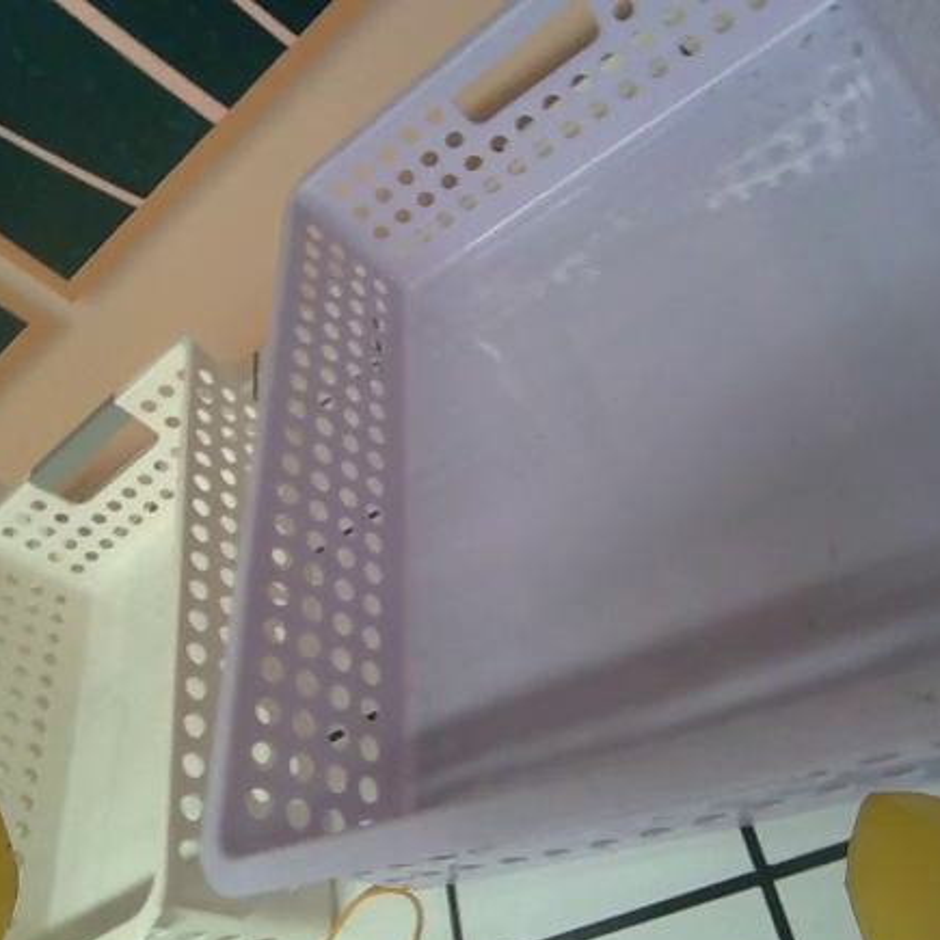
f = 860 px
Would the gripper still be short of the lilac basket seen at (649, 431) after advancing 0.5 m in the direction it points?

no

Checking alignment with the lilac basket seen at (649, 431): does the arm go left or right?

right

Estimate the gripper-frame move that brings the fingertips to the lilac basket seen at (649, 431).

0.083 m right / 0.033 m down / 0.223 m forward

